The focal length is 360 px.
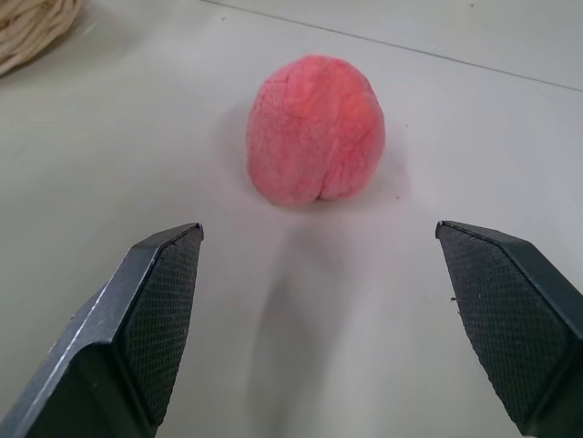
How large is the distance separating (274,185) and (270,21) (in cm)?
19.3

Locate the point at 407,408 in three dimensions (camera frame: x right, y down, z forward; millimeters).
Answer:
(38, 60, 113)

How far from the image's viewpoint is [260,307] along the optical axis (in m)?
0.132

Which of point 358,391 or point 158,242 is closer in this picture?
point 158,242

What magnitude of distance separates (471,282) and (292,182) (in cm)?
8.8

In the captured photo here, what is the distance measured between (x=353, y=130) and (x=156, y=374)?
0.376 feet

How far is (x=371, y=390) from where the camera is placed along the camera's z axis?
117 millimetres

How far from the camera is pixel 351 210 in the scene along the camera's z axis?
164 millimetres

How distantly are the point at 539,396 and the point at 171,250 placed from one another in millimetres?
75

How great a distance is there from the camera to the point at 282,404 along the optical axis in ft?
0.368

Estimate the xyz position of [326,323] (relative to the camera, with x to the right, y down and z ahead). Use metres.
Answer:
(0.015, 0.038, 0.131)

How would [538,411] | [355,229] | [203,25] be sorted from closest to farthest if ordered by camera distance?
[538,411] → [355,229] → [203,25]

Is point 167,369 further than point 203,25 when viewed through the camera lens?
No

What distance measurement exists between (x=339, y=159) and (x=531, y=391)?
106 millimetres

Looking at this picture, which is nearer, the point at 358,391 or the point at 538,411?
the point at 538,411

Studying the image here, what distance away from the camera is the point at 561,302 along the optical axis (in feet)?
0.198

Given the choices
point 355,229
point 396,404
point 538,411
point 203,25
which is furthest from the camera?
point 203,25

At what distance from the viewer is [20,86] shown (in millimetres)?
211

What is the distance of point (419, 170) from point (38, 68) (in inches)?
9.35

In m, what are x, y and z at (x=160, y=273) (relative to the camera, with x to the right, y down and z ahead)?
(-0.025, 0.011, 0.071)

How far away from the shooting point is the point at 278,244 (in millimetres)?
151

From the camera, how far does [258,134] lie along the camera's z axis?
0.494ft

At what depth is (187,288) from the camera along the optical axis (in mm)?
87
